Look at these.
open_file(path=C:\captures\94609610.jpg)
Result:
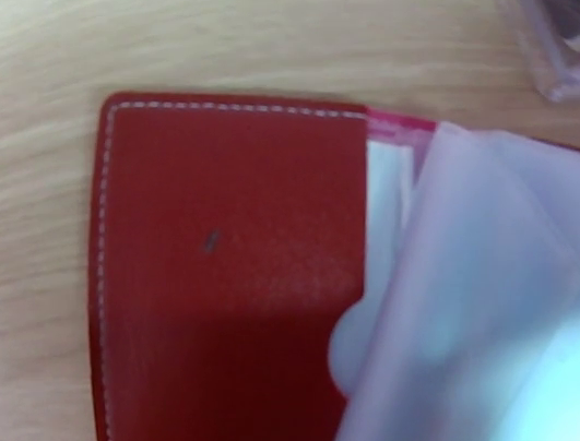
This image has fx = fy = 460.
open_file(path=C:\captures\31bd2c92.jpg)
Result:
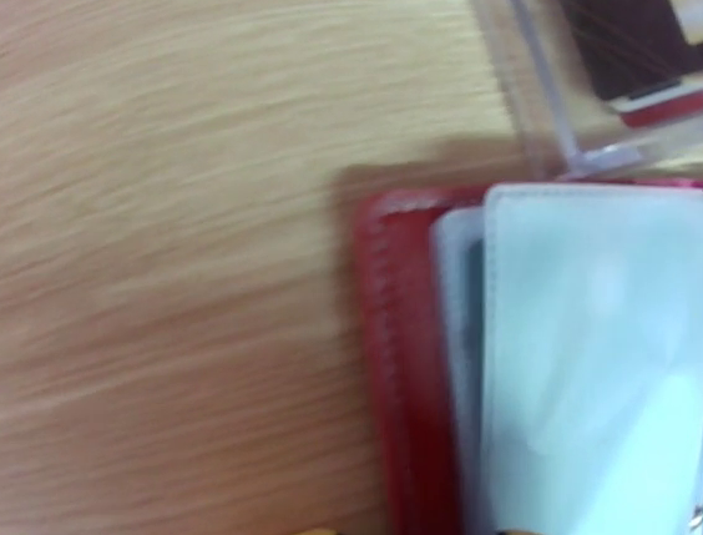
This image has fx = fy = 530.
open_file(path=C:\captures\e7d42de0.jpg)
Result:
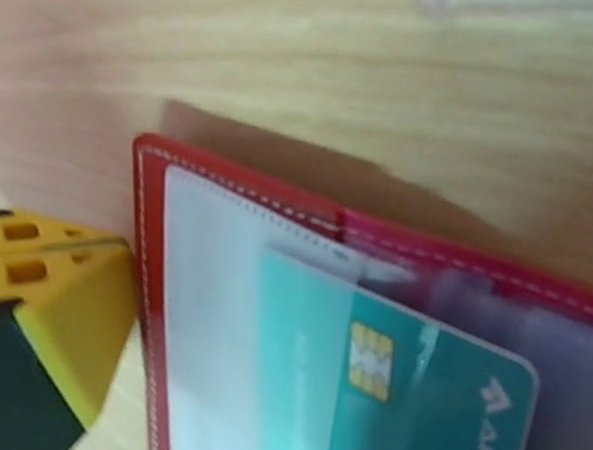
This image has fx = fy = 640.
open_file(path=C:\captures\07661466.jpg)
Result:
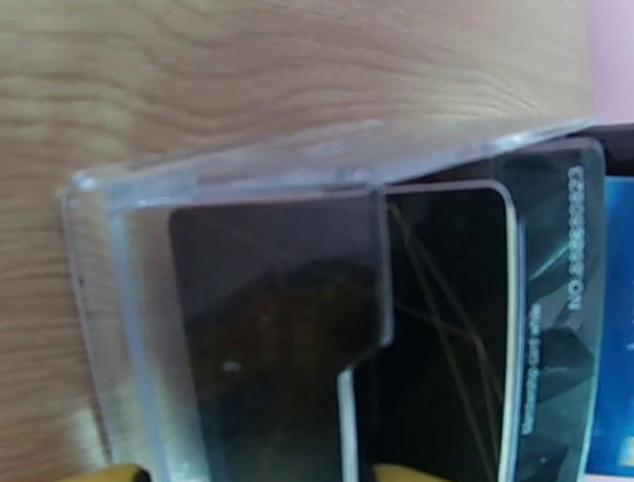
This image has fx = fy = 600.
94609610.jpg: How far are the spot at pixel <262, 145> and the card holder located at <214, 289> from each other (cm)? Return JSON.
{"value_cm": 3.2}
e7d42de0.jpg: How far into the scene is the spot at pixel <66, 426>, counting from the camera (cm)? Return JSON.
{"value_cm": 13.0}
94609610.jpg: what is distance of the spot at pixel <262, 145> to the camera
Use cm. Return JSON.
{"value_cm": 10.0}
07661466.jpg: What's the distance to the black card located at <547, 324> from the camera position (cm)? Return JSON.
{"value_cm": 10.7}
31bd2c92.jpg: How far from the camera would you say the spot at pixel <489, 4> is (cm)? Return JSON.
{"value_cm": 9.5}
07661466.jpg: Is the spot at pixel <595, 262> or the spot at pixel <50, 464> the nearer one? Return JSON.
{"value": "spot at pixel <50, 464>"}
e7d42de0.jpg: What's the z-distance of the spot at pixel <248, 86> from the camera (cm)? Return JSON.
{"value_cm": 12.0}
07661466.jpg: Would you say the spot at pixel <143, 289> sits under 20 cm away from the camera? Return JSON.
{"value": true}
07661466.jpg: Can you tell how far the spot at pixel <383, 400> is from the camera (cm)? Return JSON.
{"value_cm": 9.1}
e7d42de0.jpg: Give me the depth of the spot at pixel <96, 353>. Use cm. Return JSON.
{"value_cm": 13.5}
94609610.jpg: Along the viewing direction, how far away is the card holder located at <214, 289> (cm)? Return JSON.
{"value_cm": 9.5}
